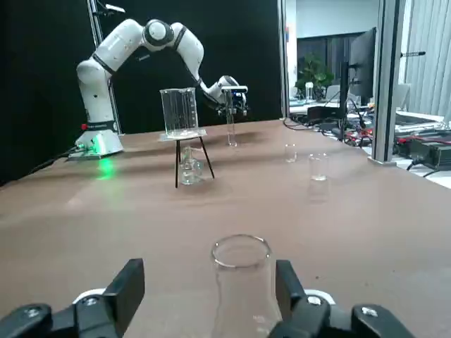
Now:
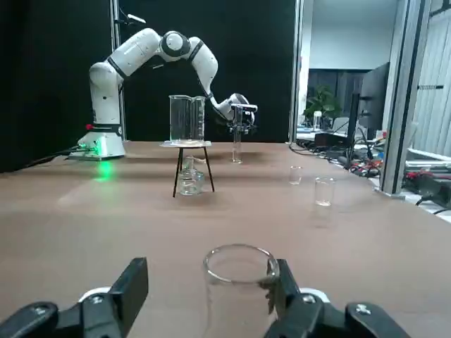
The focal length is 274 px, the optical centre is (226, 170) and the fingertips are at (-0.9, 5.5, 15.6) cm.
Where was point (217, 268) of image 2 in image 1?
[223, 257]
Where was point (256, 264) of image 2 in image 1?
[254, 250]
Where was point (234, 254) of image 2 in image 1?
[234, 245]
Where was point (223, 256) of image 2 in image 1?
[225, 248]
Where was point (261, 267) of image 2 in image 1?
[259, 252]
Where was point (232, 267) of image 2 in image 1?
[235, 254]
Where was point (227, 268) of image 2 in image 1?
[231, 256]
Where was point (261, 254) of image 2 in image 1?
[258, 242]
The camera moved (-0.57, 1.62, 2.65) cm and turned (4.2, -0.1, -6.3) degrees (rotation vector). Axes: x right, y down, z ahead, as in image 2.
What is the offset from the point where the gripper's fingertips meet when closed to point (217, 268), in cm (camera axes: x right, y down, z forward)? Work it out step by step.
Same point in image 1: (223, 257)
Lens distortion: small
Without the rotation = (223, 257) rotated by (-4.2, 0.1, 6.3) degrees = (213, 279)
Parallax in y = 279 - 268 = 11 px
Pixels from centre = 279 - 170 = 109 px
Depth = (focal length · move down - pixels from centre · move ahead) / parallax = (274 · 1.62 - 109 · 2.65) / 11 = (443.88 - 288.85) / 11 = 155.03 / 11 = 14.1 cm
Right of the camera = (x - centre x) · depth / focal length = (217 - 226) · 14.1 / 274 = -0.5 cm
Down from the camera = (y - centre y) · depth / focal length = (268 - 170) · 14.1 / 274 = 5.0 cm
Offset = (right, down, depth) - fingertips = (-0.5, 5.0, 14.1) - (-0.9, 5.5, 15.6) = (0.4, -0.5, -1.5) cm
Between the fingers? yes
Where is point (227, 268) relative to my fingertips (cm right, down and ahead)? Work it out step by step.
Same point in image 1: (231, 256)
Lens distortion: small
Without the rotation = (231, 256) rotated by (-4.2, 0.1, 6.3) degrees = (221, 279)
Parallax in y = 279 - 268 = 11 px
Pixels from centre = 279 - 170 = 109 px
Depth = (focal length · move down - pixels from centre · move ahead) / parallax = (274 · 1.62 - 109 · 2.65) / 11 = (443.88 - 288.85) / 11 = 155.03 / 11 = 14.1 cm
Right of the camera = (x - centre x) · depth / focal length = (227 - 226) · 14.1 / 274 = 0.1 cm
Down from the camera = (y - centre y) · depth / focal length = (268 - 170) · 14.1 / 274 = 5.0 cm
Offset = (right, down, depth) - fingertips = (0.1, 5.0, 14.1) - (-0.9, 5.5, 15.6) = (1.0, -0.5, -1.5) cm
Between the fingers? yes
